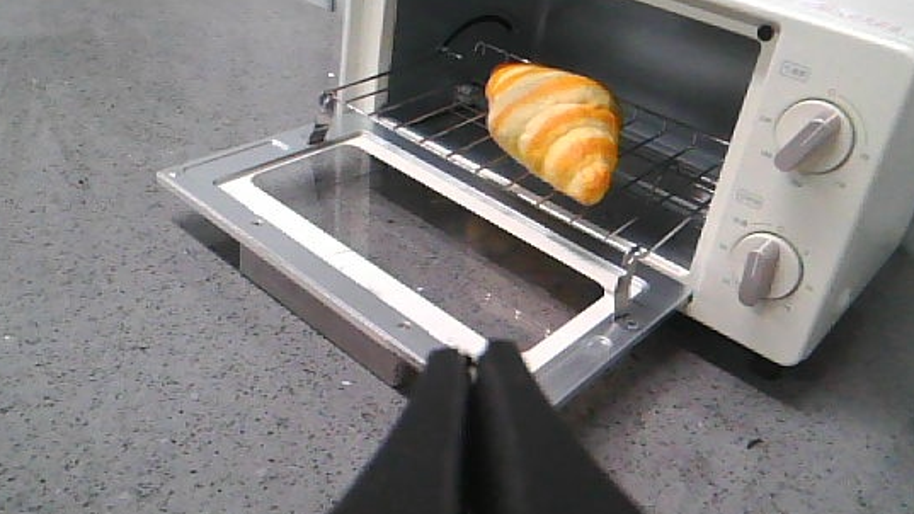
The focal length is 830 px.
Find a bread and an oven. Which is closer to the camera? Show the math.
Bread: pixel (552, 118), depth ≈ 48.7 cm
Oven: pixel (783, 79), depth ≈ 40.0 cm
Depths: 40.0 < 48.7
Answer: oven
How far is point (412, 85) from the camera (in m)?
0.633
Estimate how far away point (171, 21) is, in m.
0.842
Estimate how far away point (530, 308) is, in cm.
49.7
